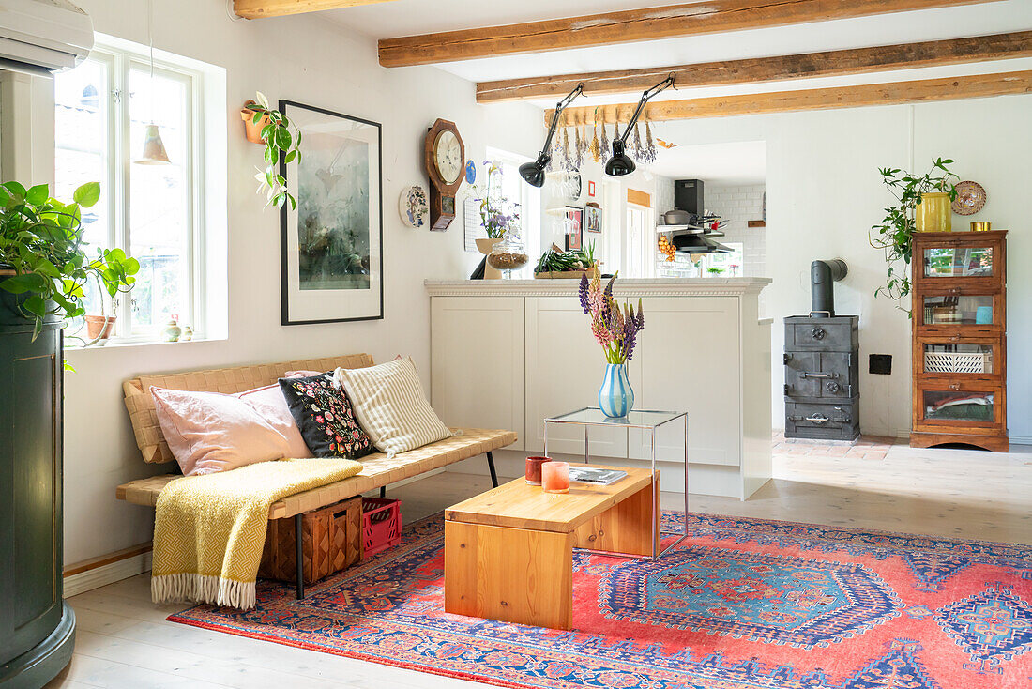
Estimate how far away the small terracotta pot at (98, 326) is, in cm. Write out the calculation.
Endpoints: (84, 319), (116, 319)
Physical size ≈ 12.1 cm
Size in the image = 116 − 84 = 32 px
Focal length ≈ 910 px
Distance = focal length × physical size ÷ size in the image = 910 × 12.1 ÷ 32 = 344.1 cm
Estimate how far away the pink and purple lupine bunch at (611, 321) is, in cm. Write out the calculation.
Endpoints: (593, 268), (632, 356)
Physical size ≈ 42.4 cm
Size in the image = √((632 − 593)² + (356 − 268)²) = 96 px
Distance = focal length × physical size ÷ size in the image = 910 × 42.4 ÷ 96 = 401.9 cm
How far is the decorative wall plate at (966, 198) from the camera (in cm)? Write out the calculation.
Endpoints: (951, 202), (986, 202)
Physical size ≈ 25.8 cm
Size in the image = 986 − 951 = 35 px
Distance = focal length × physical size ÷ size in the image = 910 × 25.8 ÷ 35 = 670.8 cm
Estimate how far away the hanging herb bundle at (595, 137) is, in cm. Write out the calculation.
Endpoints: (594, 110), (599, 162)
Physical size ≈ 32.0 cm
Size in the image = √((599 − 594)² + (162 − 110)²) = 52 px
Distance = focal length × physical size ÷ size in the image = 910 × 32.0 ÷ 52 = 560.0 cm
